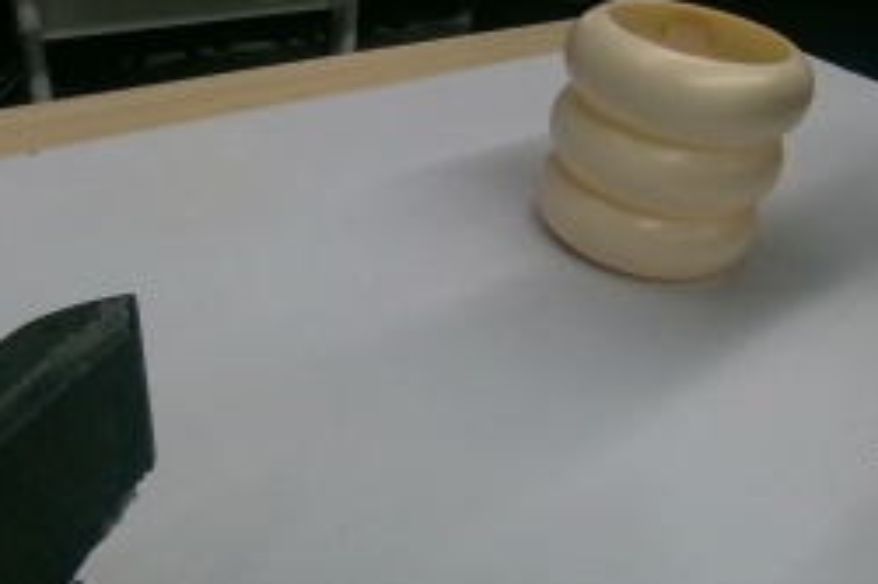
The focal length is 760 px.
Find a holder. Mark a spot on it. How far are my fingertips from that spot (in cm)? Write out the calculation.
Where the fingertips would meet: pixel (516, 323), depth ≈ 11.4 cm
Holder: pixel (673, 138), depth ≈ 29.3 cm
Ahead = object depth - fingertip depth = 29.3 - 11.4 = 17.9 cm
Right of the fingertips ≈ 7.6 cm
Down from the fingertips ≈ -6.0 cm
Straight-line distance = √(ahead² + right² + down²) = √(17.9² + 7.6² + (-6.0)²) = 20.4 cm
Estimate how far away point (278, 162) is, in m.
0.375
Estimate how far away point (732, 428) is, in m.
0.271
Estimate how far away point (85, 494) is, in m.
0.072
